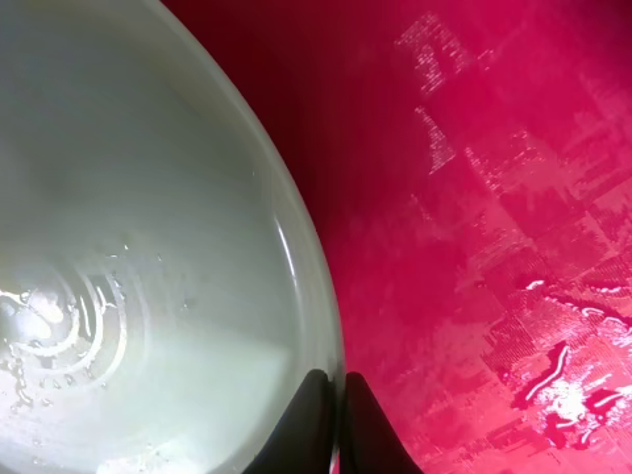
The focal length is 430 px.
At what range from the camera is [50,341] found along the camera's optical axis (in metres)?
0.127

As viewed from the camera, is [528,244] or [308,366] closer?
[528,244]

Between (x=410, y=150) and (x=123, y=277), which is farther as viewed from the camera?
(x=123, y=277)

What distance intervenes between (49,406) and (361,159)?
12.2 centimetres

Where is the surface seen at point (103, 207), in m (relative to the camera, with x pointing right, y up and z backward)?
(-0.053, 0.007, -0.109)

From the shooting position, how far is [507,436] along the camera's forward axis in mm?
109

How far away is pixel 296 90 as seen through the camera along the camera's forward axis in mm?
91

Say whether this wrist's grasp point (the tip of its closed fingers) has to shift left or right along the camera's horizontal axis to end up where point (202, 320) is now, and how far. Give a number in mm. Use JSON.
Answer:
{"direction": "left", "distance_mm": 34}

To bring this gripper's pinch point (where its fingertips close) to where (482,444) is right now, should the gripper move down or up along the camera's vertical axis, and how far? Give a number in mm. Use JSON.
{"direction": "down", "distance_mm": 21}

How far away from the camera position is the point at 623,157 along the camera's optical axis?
0.081m

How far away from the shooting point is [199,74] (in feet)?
0.306

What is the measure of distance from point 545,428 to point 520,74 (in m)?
0.086

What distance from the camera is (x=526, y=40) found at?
0.079 m

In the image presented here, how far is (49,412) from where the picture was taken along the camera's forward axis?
135 millimetres

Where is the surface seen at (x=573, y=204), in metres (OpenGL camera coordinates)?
(0.054, 0.007, -0.086)

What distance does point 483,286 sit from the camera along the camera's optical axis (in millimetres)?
97

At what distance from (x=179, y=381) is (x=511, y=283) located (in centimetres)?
9.2

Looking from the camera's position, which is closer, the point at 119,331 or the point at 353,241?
the point at 353,241

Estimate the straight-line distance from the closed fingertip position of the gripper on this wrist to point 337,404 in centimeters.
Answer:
0.4

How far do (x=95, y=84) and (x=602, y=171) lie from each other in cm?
11.1

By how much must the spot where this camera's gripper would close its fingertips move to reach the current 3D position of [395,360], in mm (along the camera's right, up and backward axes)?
(17, 3, -14)

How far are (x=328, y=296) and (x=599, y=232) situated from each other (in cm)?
6.2

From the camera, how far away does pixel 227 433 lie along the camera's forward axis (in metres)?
0.126

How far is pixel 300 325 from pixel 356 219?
3.2 centimetres

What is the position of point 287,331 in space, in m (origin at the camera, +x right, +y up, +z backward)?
(-0.007, -0.024, -0.110)
